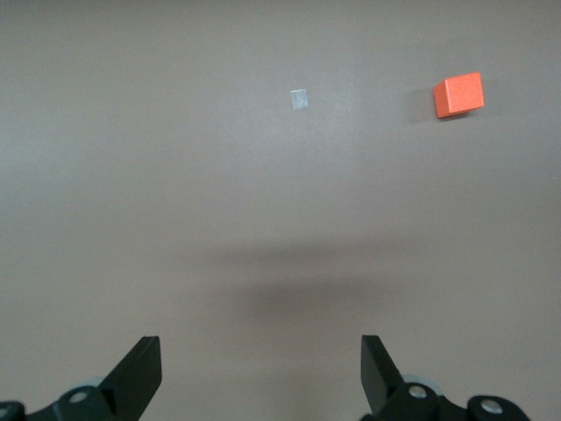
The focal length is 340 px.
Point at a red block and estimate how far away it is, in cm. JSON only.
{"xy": [458, 94], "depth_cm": 48.0}
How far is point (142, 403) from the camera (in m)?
0.130
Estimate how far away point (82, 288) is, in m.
0.609
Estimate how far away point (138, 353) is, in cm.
13.1
